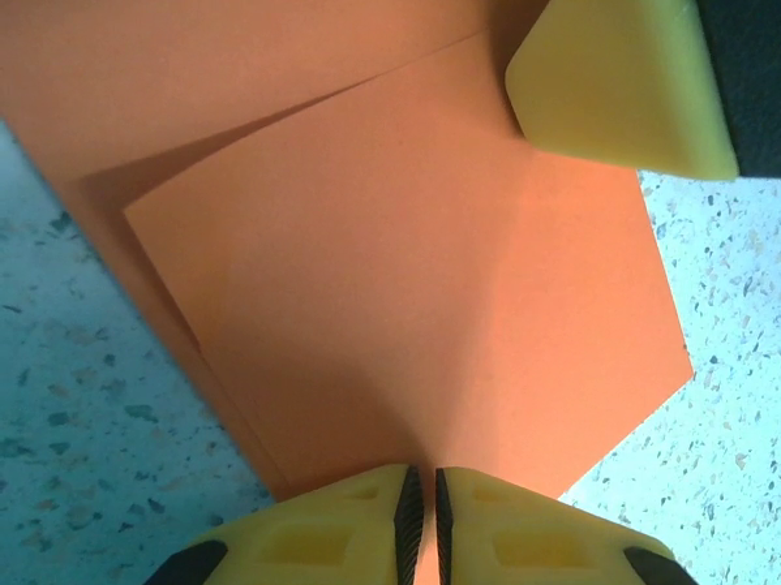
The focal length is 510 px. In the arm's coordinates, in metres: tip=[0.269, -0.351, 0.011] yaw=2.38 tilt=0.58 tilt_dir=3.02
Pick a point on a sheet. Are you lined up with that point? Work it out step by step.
Sheet: pixel (417, 278)
Going straight down, the gripper lands at: (424, 490)
Offset right in the image ≈ -0.001 m
Offset up in the image ≈ 0.038 m
Image right, in the arm's axes = (cos(yaw), sin(yaw)) = (cos(2.38), sin(2.38)) = (-0.724, 0.690)
Image up, in the arm's axes = (-sin(yaw), cos(yaw)) = (-0.690, -0.724)
Move = offset right × image right + offset up × image up = -0.001 × (-0.724, 0.690) + 0.038 × (-0.690, -0.724) = (-0.025, -0.028) m
Goal = tip + move = (0.269, -0.351) + (-0.025, -0.028) = (0.244, -0.379) m
Distance to move = √((-0.025)² + (-0.028)²) = 0.038 m
Lined up (within 0.02 m)? 0.038 ≥ 0.02, so no
